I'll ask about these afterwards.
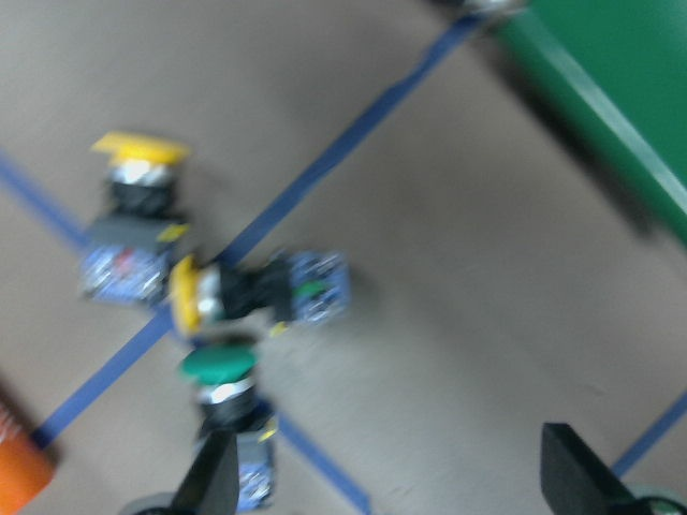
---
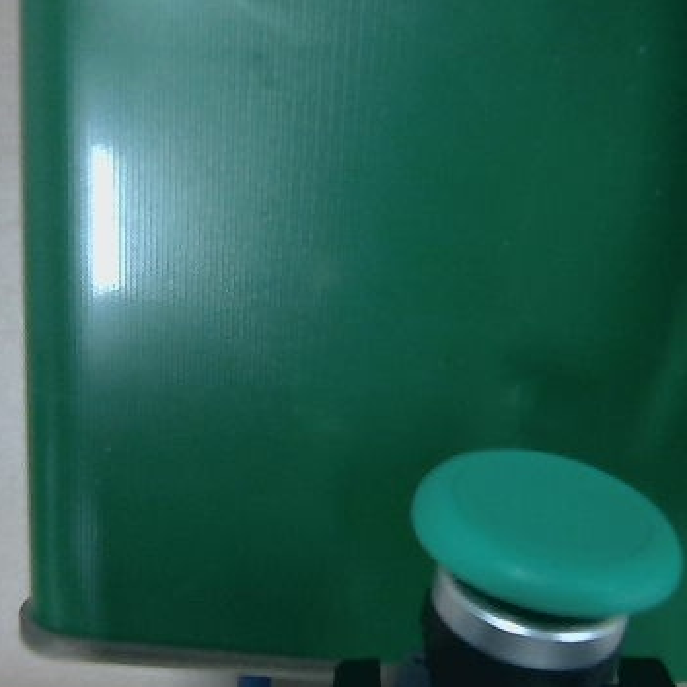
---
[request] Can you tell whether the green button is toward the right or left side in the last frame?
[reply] right
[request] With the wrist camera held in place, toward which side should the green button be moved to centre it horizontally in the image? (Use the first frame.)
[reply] right
